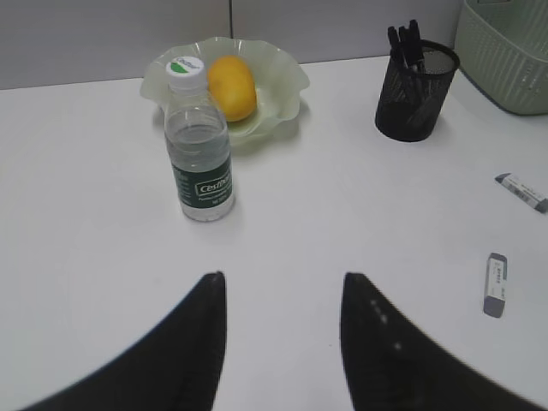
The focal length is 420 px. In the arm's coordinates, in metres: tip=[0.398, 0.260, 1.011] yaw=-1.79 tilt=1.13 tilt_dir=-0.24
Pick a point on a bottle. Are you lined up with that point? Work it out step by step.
Bottle: at (199, 145)
Where the gripper would land if it went straight down: below the image
Error right in the image ≈ -0.059 m
Error up in the image ≈ 0.205 m
Image right, in the arm's axes = (cos(yaw), sin(yaw)) = (cos(-1.79), sin(-1.79)) = (-0.217, -0.976)
Image up, in the arm's axes = (-sin(yaw), cos(yaw)) = (0.976, -0.217)
Move = error right × image right + error up × image up = -0.059 × (-0.217, -0.976) + 0.205 × (0.976, -0.217) = (0.213, 0.013) m
Target = tip + move = (0.398, 0.260) + (0.213, 0.013) = (0.611, 0.273) m
Length of the move = √(0.213² + 0.013²) = 0.213 m
Lined up (within 0.02 m)? 0.213 ≥ 0.02, so no
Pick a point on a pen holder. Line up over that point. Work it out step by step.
Pen holder: at (415, 98)
Where the gripper would land if it went straight down: below the image
Error right in the image ≈ 0.164 m
Error up in the image ≈ 0.347 m
Image right, in the arm's axes = (cos(yaw), sin(yaw)) = (cos(-1.79), sin(-1.79)) = (-0.217, -0.976)
Image up, in the arm's axes = (-sin(yaw), cos(yaw)) = (0.976, -0.217)
Move = error right × image right + error up × image up = 0.164 × (-0.217, -0.976) + 0.347 × (0.976, -0.217) = (0.303, -0.235) m
Target = tip + move = (0.398, 0.260) + (0.303, -0.235) = (0.701, 0.025) m
Length of the move = √(0.303² + (-0.235)²) = 0.383 m
Lined up before the move (within 0.02 m)? 0.383 ≥ 0.02, so no
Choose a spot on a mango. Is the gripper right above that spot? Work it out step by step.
Mango: at (232, 86)
Where the gripper would land if it went straight down: below the image
Error right in the image ≈ -0.046 m
Error up in the image ≈ 0.382 m
Image right, in the arm's axes = (cos(yaw), sin(yaw)) = (cos(-1.79), sin(-1.79)) = (-0.217, -0.976)
Image up, in the arm's axes = (-sin(yaw), cos(yaw)) = (0.976, -0.217)
Move = error right × image right + error up × image up = -0.046 × (-0.217, -0.976) + 0.382 × (0.976, -0.217) = (0.383, -0.038) m
Target = tip + move = (0.398, 0.260) + (0.383, -0.038) = (0.781, 0.222) m
Length of the move = √(0.383² + (-0.038)²) = 0.385 m
Lined up (within 0.02 m)? 0.385 ≥ 0.02, so no
